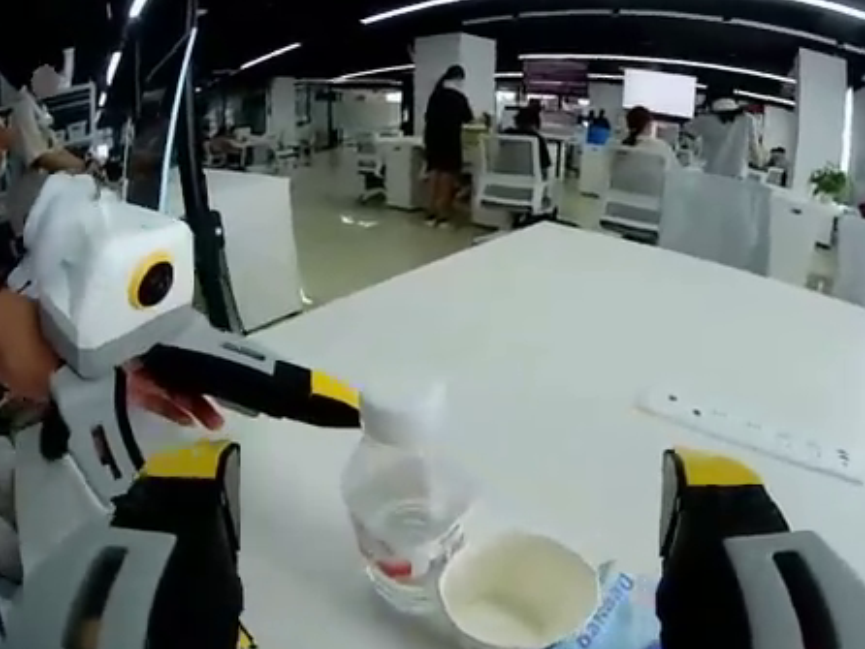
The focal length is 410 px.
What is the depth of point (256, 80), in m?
4.962
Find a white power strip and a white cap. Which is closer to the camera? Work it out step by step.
White power strip: at (712, 421), depth ≈ 34.1 cm
White cap: at (402, 417), depth ≈ 13.8 cm
Compare the depths: 13.8 < 34.1
Answer: white cap
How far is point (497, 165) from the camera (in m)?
2.927
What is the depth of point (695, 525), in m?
0.064
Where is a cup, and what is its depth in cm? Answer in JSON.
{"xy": [518, 591], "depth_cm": 16.5}
